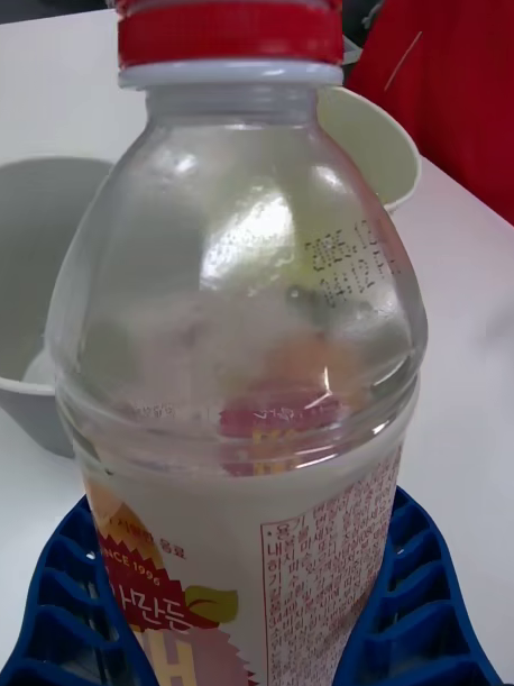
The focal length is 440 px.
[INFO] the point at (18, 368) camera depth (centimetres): 47
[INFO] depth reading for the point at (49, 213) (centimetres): 36
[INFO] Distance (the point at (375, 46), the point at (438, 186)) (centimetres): 35
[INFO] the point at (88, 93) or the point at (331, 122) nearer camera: point at (331, 122)
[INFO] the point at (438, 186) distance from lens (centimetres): 84
